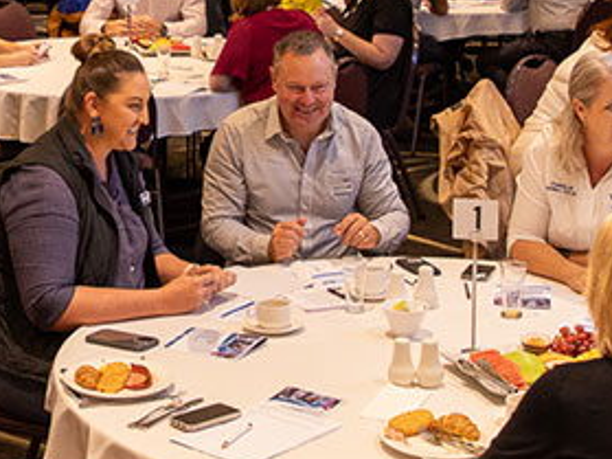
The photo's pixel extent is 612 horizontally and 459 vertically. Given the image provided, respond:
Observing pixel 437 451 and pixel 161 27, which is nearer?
pixel 437 451

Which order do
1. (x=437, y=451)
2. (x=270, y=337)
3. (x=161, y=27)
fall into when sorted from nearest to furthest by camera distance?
1. (x=437, y=451)
2. (x=270, y=337)
3. (x=161, y=27)

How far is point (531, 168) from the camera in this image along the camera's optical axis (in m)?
5.57

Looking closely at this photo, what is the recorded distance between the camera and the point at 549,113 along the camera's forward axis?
20.6 feet

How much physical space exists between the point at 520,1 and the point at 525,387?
23.0 feet

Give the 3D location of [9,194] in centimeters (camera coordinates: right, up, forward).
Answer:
(-70, 8, 475)

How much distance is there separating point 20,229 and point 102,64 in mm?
468

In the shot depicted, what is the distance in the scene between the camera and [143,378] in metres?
4.23

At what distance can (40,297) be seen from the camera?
15.4ft

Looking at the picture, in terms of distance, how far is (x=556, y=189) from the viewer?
5533 mm

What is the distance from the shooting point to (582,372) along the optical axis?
347 centimetres

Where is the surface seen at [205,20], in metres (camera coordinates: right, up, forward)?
(-0.49, 1.01, 9.89)

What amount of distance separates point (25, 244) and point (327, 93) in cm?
124

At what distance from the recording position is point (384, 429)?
4006 millimetres

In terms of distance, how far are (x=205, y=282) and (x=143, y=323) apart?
0.62 ft

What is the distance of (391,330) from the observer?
4490mm

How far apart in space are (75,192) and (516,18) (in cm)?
677

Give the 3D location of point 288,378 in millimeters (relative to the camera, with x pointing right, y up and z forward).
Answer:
(-40, -315, 4331)

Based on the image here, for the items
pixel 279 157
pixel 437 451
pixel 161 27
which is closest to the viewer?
pixel 437 451

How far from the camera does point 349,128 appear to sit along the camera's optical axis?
19.0 ft

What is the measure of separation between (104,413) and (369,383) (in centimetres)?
58

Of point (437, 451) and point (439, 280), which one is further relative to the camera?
point (439, 280)
